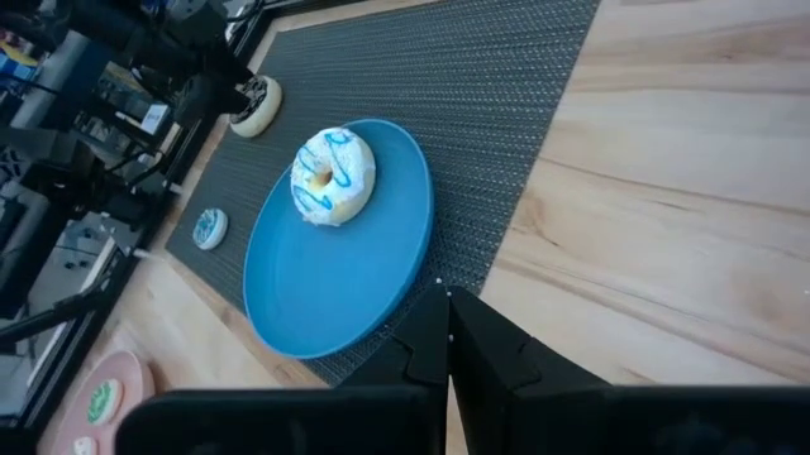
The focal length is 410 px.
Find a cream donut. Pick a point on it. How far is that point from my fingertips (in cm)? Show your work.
Where the fingertips would meet: pixel (446, 300), depth ≈ 10.9 cm
Cream donut: pixel (333, 172), depth ≈ 33.4 cm
Forward = object depth - fingertip depth = 33.4 - 10.9 = 22.5 cm
Right of the fingertips ≈ -7.0 cm
Down from the fingertips ≈ -6.5 cm
Distance = √(forward² + right² + down²) = √(22.5² + (-7.0)² + (-6.5)²) = 24.4 cm
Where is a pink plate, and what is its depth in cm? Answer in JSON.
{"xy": [122, 367], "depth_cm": 47.7}
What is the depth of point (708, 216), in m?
0.202
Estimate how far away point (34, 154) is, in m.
0.490
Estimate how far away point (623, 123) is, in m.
0.246
